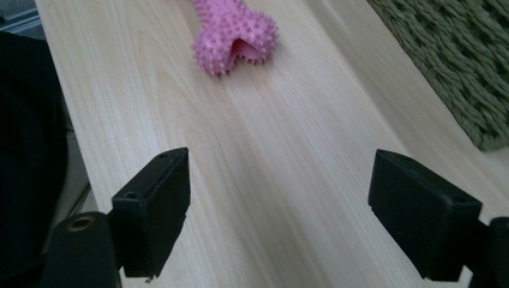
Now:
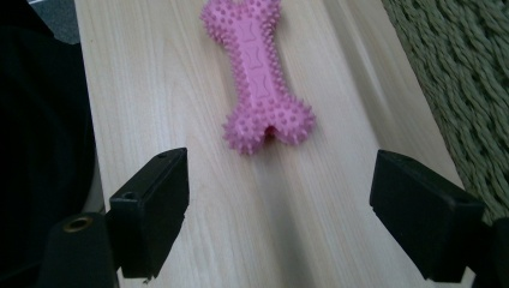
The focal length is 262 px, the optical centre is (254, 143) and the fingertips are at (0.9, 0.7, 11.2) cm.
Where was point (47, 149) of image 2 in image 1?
[13, 133]
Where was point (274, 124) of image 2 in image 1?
[239, 35]
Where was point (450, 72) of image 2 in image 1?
out of view
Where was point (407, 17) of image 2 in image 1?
out of view
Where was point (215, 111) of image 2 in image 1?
[180, 43]
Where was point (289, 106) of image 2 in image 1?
[251, 17]
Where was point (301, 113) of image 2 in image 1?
[264, 21]
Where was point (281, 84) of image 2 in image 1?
[241, 4]
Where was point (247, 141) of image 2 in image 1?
[217, 51]
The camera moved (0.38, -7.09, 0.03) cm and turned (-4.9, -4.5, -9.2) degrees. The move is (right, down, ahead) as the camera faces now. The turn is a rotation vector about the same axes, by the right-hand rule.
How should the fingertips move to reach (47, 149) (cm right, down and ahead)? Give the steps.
In image 1: (13, 133)
Lens distortion: small
With the camera's turn undone = (13, 133) rotated by (4.9, 4.5, 9.2) degrees = (52, 77)
Disparity in y = 77 - 149 = -72 px
Pixels from centre = 77 - 143 = -66 px
Depth = (focal length × move down - pixels from centre × move ahead) / disparity = (262 × (-7.09) - (-66) × 0.03) / (-72) = (-1857.58 - (-1.98)) / (-72) = -1855.6 / (-72) = 25.8 cm
Right of the camera ≈ -20.6 cm
Down from the camera ≈ 0.6 cm
From the fingertips = (right, down, depth) - fingertips = (-20.6, 0.6, 25.8) - (0.9, 0.7, 11.2) = (-21.5, -0.1, 14.6) cm
Between the fingers? no
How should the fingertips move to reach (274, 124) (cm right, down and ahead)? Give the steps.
In image 1: (239, 35)
Lens distortion: small
With the camera's turn undone = (239, 35) rotated by (4.9, 4.5, 9.2) degrees = (279, 8)
Disparity in y = 8 - 124 = -116 px
Pixels from centre = 8 - 143 = -135 px
Depth = (focal length × move down - pixels from centre × move ahead) / disparity = (262 × (-7.09) - (-135) × 0.03) / (-116) = (-1857.58 - (-4.05)) / (-116) = -1853.53 / (-116) = 16.0 cm
Right of the camera = (x - centre x) × depth / focal length = (274 - 254) × 16.0 / 262 = 1.2 cm
Down from the camera = (y - centre y) × depth / focal length = (124 - 143) × 16.0 / 262 = -1.2 cm
From the fingertips = (right, down, depth) - fingertips = (1.2, -1.2, 16.0) - (0.9, 0.7, 11.2) = (0.3, -1.9, 4.8) cm
Between the fingers? no
